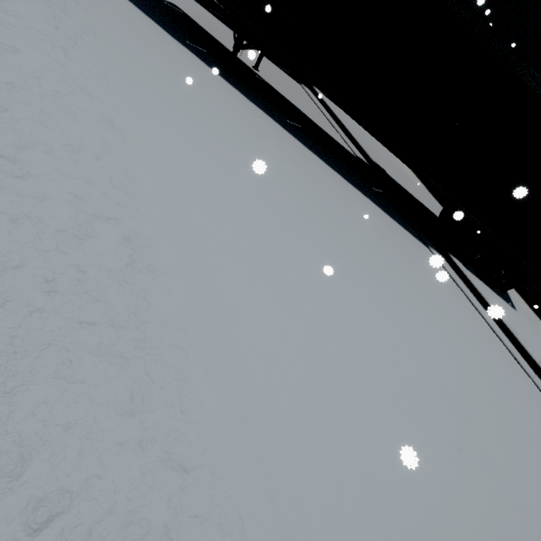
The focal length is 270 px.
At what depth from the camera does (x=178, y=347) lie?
276 cm

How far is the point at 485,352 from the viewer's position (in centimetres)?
655

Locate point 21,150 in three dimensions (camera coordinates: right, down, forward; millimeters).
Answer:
(-2757, -1325, 2996)

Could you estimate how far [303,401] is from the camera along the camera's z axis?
10.5 ft

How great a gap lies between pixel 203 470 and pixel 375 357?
307 cm

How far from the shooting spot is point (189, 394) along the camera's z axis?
2.55 m

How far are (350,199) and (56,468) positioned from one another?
7594 mm

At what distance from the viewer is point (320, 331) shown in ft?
13.1

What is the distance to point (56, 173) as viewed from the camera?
10.0 feet

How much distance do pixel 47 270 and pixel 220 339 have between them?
5.79 feet

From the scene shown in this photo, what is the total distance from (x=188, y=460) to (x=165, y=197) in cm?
322

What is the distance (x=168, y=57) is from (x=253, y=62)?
16.3ft

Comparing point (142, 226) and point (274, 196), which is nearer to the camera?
point (142, 226)

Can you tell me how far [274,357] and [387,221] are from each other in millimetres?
6465

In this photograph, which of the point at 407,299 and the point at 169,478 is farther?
the point at 407,299

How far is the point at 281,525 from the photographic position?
2383mm

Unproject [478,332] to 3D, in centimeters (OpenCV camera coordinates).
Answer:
(541, 161, 703)

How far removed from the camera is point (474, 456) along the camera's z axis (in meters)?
4.23

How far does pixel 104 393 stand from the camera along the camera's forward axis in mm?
2178

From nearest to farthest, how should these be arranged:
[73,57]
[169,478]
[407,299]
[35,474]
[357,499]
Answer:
[35,474] < [169,478] < [357,499] < [73,57] < [407,299]

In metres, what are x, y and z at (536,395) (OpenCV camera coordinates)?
(6.60, 3.10, 6.71)

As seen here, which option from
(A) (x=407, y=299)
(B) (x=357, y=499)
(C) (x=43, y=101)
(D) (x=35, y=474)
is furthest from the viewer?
(A) (x=407, y=299)

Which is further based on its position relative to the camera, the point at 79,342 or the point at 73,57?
the point at 73,57
